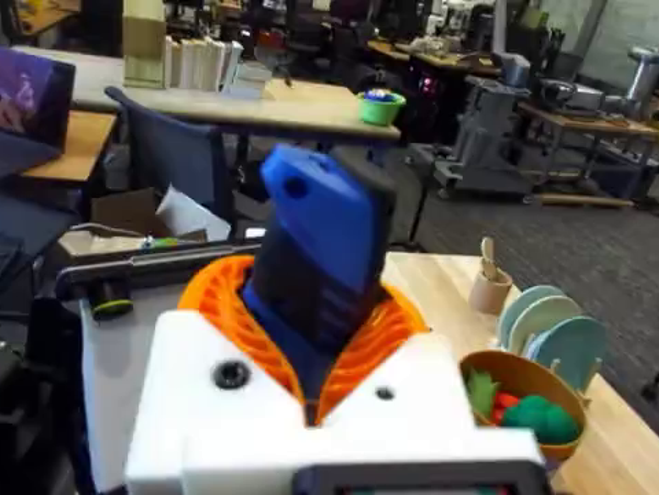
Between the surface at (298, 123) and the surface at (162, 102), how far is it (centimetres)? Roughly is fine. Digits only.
56

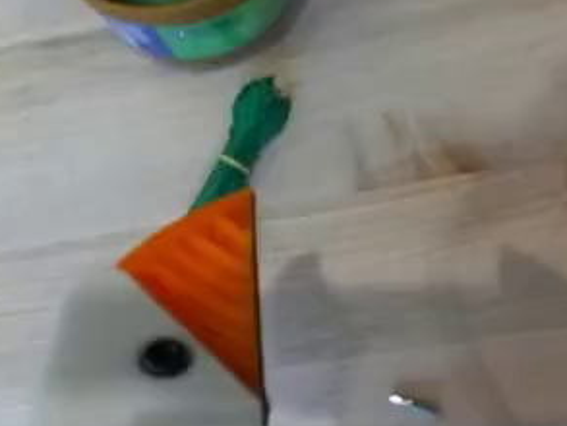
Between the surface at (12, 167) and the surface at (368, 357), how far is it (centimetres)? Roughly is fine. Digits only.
25

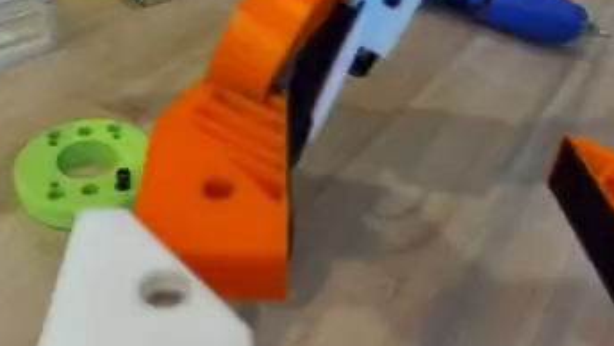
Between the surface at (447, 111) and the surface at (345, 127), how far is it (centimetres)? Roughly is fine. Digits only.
9

